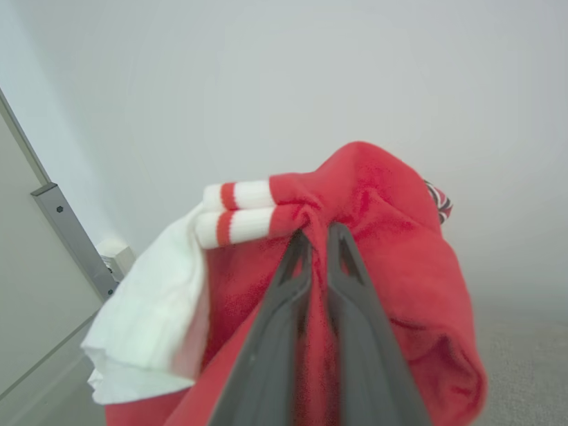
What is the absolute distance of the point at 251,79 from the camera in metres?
0.47

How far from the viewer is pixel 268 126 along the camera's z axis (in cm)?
49.3

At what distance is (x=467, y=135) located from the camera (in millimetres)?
364

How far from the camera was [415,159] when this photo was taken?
0.41m

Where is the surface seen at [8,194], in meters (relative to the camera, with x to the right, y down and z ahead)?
(-0.471, -0.031, 0.612)

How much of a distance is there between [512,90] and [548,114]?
0.04 metres

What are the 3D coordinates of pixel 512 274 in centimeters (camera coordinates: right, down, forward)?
(30.0, 8.0, 40.8)

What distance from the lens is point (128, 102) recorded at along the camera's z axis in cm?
61.3

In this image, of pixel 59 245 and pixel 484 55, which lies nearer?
pixel 484 55

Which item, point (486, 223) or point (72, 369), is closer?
point (486, 223)

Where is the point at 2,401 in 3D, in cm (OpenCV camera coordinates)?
(-51.2, 34.4, 62.3)

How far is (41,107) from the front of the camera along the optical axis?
2.178ft

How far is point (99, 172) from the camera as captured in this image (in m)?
0.76

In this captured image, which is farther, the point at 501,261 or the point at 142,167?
the point at 142,167

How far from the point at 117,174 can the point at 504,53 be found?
699 mm

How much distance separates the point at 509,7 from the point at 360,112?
0.584 ft

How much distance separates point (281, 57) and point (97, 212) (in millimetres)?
596

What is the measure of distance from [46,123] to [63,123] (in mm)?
30

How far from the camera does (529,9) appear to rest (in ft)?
0.95

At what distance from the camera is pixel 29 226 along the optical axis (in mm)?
644

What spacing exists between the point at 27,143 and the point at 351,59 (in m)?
0.59

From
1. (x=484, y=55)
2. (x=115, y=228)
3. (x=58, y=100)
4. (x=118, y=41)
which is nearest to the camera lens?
(x=484, y=55)

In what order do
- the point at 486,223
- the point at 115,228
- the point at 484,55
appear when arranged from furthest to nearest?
1. the point at 115,228
2. the point at 486,223
3. the point at 484,55
